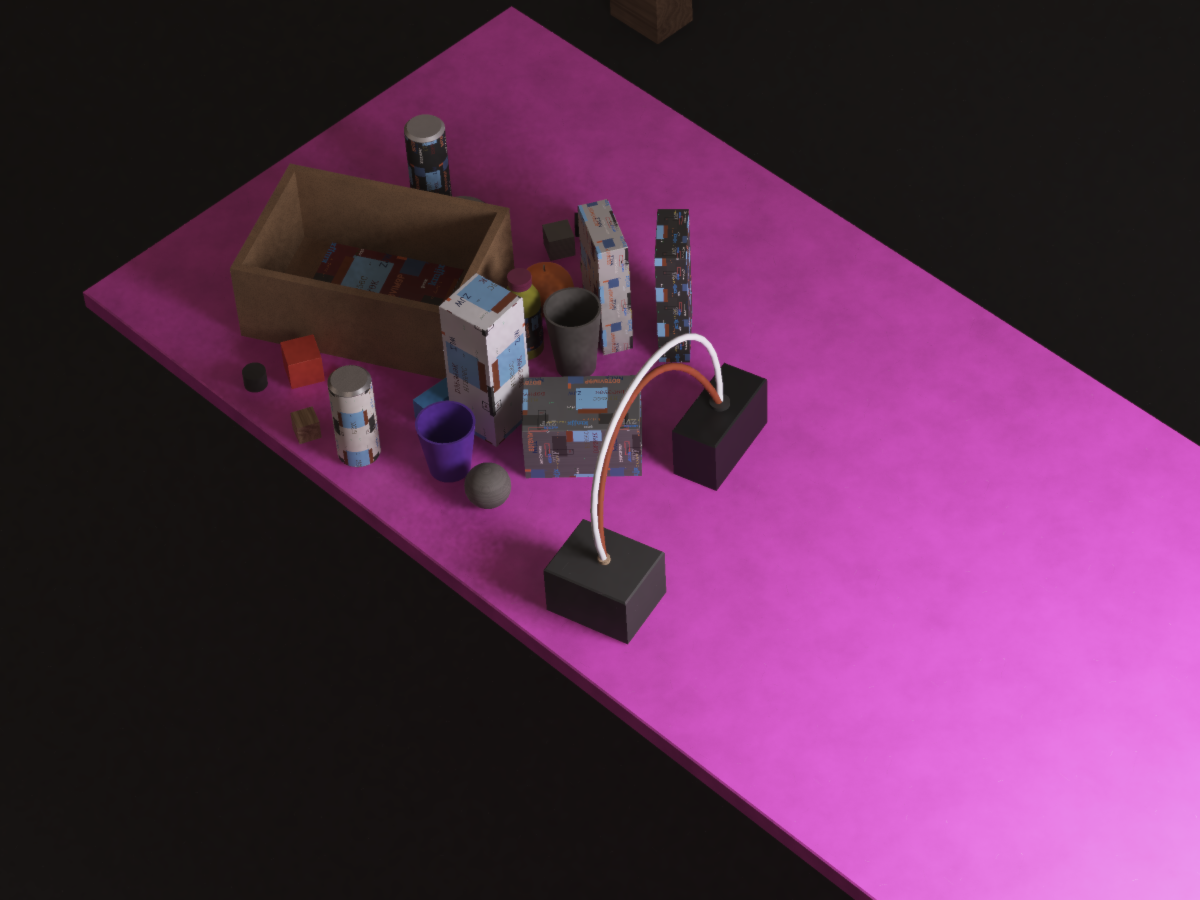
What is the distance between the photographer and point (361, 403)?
164.59 inches

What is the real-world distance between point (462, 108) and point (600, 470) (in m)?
0.897

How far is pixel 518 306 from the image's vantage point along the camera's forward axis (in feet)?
13.660

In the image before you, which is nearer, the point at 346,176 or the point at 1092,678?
the point at 1092,678

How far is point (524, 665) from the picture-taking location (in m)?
5.092

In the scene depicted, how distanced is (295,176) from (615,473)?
23.78 inches

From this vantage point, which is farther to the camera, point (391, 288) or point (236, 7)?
point (236, 7)

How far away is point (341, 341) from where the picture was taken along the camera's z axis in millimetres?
4370

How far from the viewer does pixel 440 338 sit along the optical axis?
430.4cm

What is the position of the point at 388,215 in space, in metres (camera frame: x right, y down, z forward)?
(-0.271, -0.301, 4.457)

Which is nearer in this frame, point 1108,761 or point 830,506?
point 1108,761

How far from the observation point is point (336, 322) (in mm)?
4346

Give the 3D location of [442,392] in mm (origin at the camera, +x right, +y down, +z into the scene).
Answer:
(-195, -71, 4299)

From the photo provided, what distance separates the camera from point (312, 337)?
4358 millimetres

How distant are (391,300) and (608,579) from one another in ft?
1.647

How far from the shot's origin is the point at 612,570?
4.035m

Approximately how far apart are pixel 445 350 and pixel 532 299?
0.519 ft
